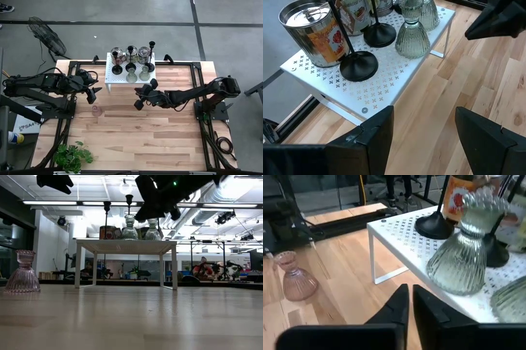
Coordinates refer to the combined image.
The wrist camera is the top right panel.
In the tool frame, the printed tin at (315, 31) is offset from the fingertips by 15.4 centimeters to the left, 5.6 centimeters up and 15.3 centimeters forward.
